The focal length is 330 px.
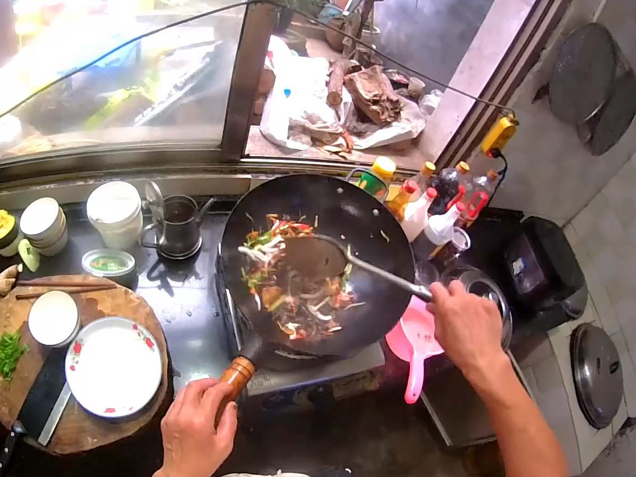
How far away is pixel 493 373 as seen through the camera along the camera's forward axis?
315 millimetres

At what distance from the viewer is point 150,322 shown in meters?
0.54

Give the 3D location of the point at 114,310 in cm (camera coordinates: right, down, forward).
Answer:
(-38.1, 13.0, 53.0)

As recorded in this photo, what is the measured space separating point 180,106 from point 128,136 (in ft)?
0.57

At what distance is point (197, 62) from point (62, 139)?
435 millimetres

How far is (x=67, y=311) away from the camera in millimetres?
445

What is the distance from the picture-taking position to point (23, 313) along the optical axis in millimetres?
448

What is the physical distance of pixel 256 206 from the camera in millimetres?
621

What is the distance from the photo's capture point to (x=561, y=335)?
3.505 ft

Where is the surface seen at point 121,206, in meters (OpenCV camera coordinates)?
(-0.414, -0.078, 0.617)

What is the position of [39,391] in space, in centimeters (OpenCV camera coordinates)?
(-48.5, 25.9, 38.3)

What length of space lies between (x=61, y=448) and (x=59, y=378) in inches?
5.07

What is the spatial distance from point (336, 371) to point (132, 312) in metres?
0.40

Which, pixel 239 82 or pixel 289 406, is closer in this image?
pixel 289 406

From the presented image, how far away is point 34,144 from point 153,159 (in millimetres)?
385

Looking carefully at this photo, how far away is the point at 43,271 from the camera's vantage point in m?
0.71

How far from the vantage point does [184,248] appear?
70.5 cm

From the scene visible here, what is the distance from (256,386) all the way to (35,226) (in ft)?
1.89

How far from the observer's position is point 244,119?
2.281ft
